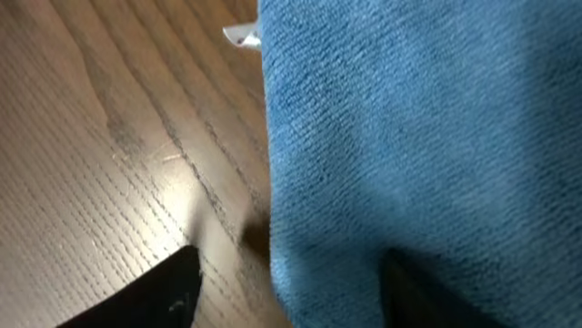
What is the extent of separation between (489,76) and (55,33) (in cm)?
16.9

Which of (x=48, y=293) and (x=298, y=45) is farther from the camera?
(x=48, y=293)

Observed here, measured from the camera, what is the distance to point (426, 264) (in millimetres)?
89

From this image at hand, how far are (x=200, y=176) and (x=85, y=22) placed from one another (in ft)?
0.272

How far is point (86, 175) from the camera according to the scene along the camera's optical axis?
0.125 meters

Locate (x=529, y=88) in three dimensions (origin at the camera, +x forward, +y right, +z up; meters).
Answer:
(0.089, 0.074, 0.023)

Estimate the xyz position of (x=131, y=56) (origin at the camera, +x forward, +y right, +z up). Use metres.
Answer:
(0.120, -0.064, 0.043)

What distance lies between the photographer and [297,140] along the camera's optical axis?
98 millimetres

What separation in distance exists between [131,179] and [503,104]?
13.7 cm

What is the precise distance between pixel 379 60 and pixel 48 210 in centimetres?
14.9

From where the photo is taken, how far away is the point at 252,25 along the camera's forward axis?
11.0cm

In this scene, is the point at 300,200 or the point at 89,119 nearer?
the point at 300,200

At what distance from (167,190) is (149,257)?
29mm

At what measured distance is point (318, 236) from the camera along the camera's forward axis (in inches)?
3.84

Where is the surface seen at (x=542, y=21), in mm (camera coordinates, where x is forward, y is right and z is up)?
(88, 76, 42)

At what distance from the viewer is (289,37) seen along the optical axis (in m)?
0.097

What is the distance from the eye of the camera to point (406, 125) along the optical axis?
95 millimetres

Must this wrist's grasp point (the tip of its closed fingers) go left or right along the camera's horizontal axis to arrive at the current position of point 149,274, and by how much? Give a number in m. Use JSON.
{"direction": "left", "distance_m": 0.036}

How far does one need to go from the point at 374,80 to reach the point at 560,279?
80mm

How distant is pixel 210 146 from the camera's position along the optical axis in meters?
0.114

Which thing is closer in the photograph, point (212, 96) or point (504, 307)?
point (504, 307)

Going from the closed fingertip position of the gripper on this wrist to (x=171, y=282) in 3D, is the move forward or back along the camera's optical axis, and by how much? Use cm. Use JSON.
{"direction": "back", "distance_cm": 1.9}

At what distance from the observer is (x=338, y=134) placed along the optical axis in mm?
96

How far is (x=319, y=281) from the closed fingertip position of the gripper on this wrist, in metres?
0.012

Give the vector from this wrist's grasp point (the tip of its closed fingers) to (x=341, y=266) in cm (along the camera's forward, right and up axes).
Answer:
(0.3, 1.8, 0.1)
